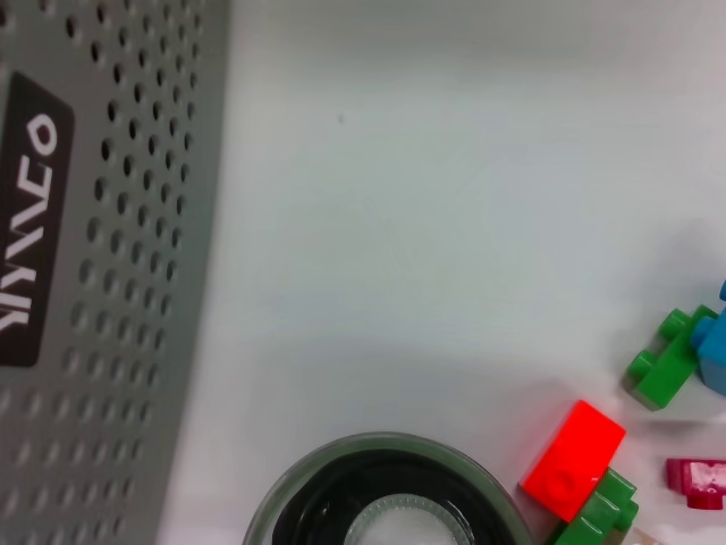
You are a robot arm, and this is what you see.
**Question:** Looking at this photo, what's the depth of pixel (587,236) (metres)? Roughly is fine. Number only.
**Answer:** 0.22

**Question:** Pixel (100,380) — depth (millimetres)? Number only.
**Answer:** 170

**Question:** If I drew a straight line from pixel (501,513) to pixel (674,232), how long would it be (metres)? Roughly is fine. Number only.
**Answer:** 0.10

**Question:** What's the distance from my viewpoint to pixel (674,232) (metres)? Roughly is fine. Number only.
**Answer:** 0.22

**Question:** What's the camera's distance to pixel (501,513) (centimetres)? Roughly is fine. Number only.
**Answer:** 19

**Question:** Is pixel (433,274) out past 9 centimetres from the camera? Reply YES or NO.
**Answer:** YES

